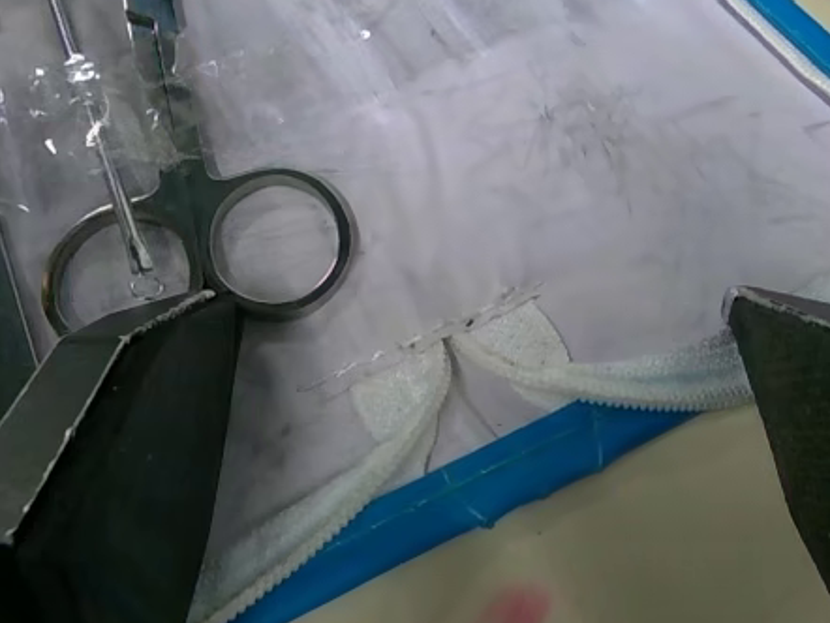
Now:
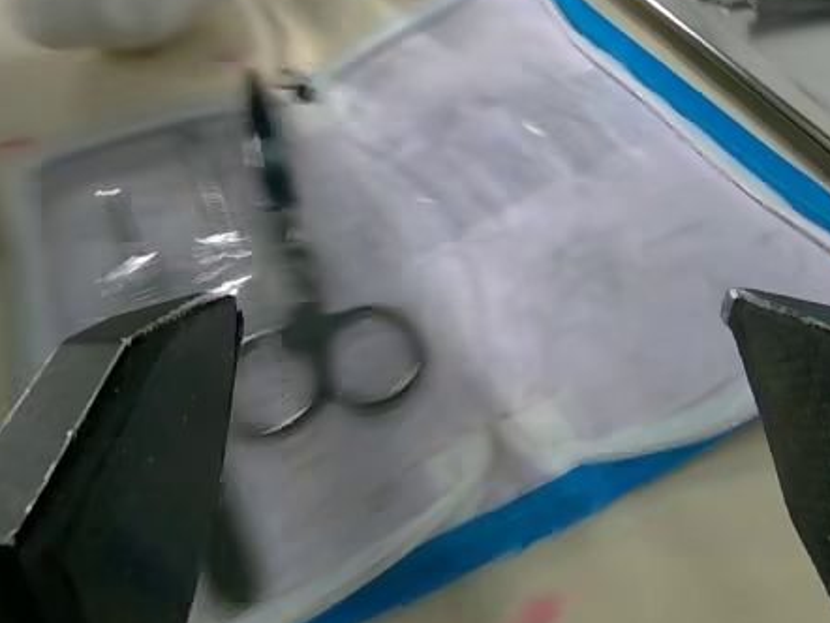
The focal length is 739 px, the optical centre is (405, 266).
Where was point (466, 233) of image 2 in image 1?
[417, 81]
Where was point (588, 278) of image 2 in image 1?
[581, 146]
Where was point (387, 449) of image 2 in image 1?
[297, 371]
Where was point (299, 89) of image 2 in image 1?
out of view
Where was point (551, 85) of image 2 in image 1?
out of view
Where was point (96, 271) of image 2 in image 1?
out of view
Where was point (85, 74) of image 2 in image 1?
out of view
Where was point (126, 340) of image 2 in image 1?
on the gripper
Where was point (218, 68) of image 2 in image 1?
out of view
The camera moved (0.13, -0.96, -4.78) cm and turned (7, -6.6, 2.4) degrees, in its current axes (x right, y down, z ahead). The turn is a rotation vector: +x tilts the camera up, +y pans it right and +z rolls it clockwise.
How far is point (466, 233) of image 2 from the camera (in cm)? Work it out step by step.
In image 1: (417, 81)
Lens distortion: small
Corrected for the turn = (417, 81) rotated by (-7, 6.6, -2.4) degrees = (496, 171)
Shift in y = 171 − 233 = -62 px
Pixels from centre = 171 − 266 = -95 px
Depth = (focal length × move down − pixels from centre × move ahead) / shift = (739 × (-0.96) − (-95) × (-4.78)) / (-62) = (-709.44 − 454.1) / (-62) = -1163.54 / (-62) = 18.8 cm
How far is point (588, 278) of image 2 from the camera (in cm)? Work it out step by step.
In image 1: (581, 146)
Lens distortion: small
Corrected for the turn = (581, 146) rotated by (-7, 6.6, -2.4) degrees = (668, 226)
Shift in x = 668 − 588 = 80 px
Pixels from centre = 668 − 405 = 263 px
Depth = (focal length × move right − pixels from centre × move ahead) / shift = (739 × 0.13 − 263 × (-4.78)) / 80 = (96.07 − (-1257.14)) / 80 = 1353.21 / 80 = 16.9 cm
